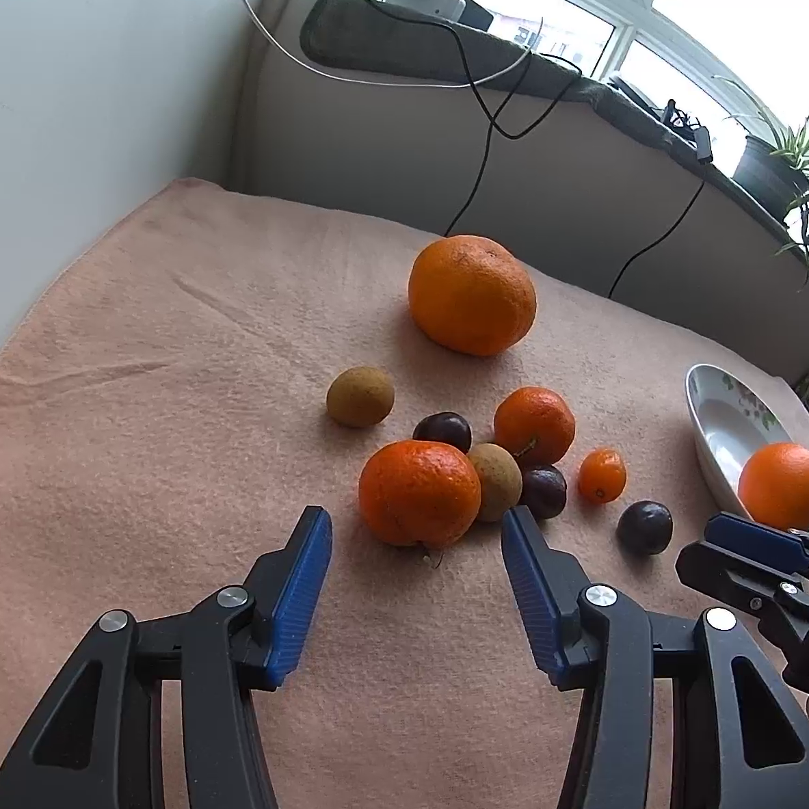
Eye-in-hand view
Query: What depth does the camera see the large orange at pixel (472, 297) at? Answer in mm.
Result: Approx. 198 mm
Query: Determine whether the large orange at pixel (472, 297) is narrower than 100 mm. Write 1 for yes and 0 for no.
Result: 1
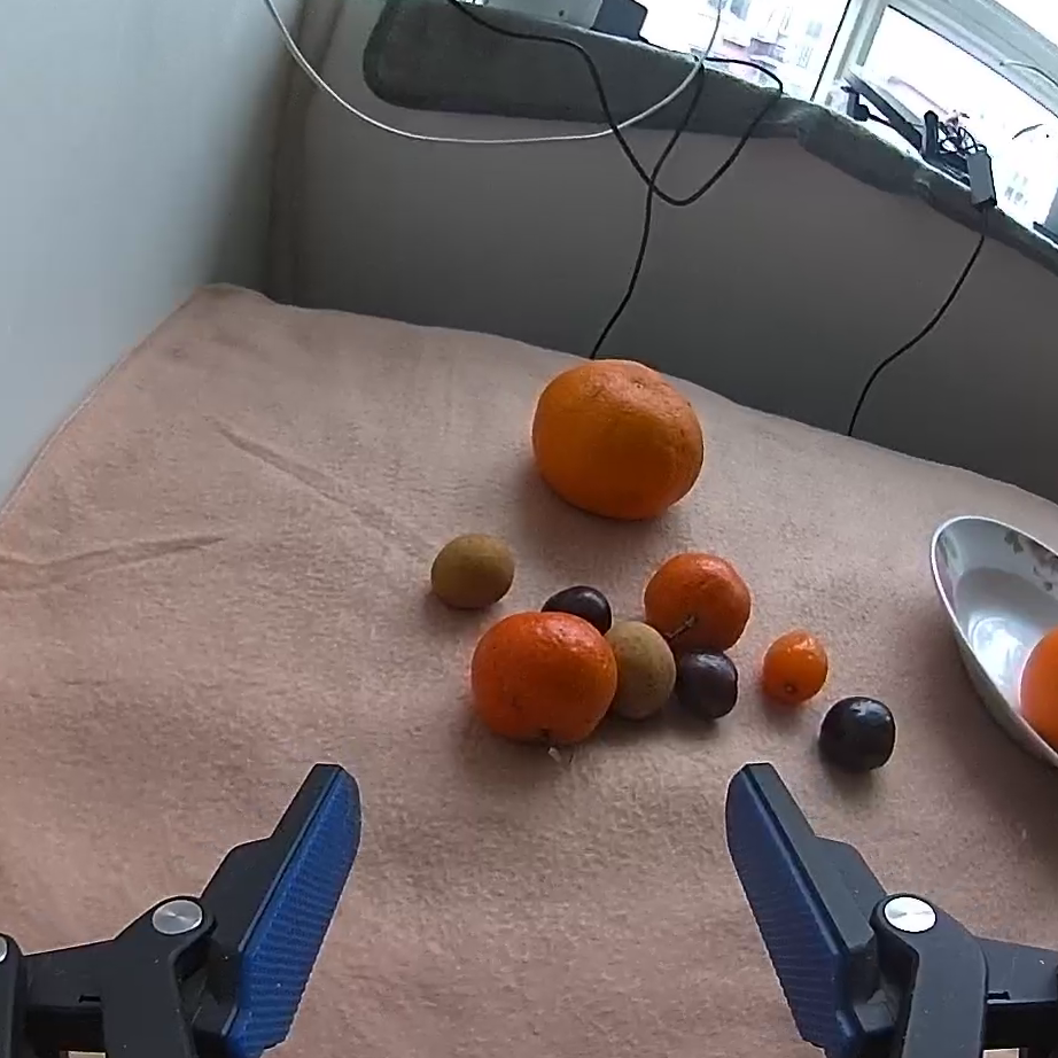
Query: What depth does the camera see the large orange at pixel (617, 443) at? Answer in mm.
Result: Approx. 262 mm
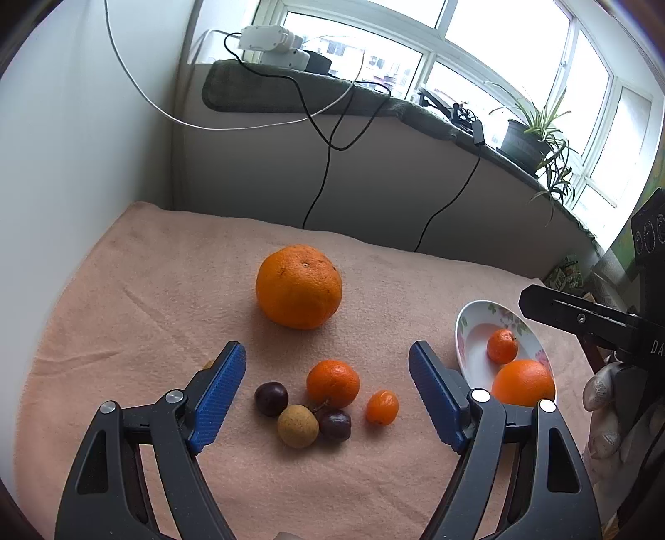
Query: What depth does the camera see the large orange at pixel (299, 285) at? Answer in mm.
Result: Approx. 185 mm
